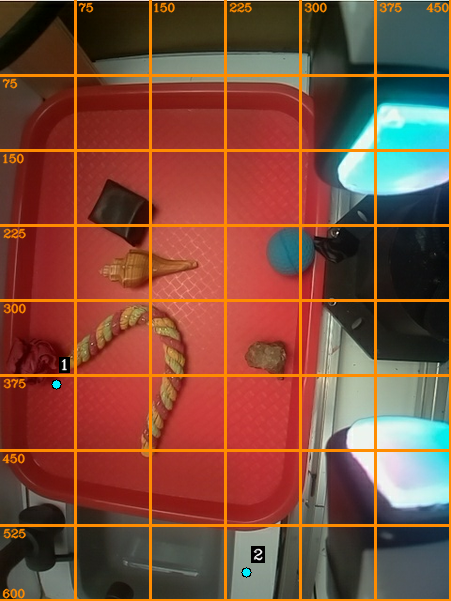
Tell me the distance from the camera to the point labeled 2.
320 mm
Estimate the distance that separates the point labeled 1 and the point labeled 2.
290 mm
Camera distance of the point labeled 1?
319 mm
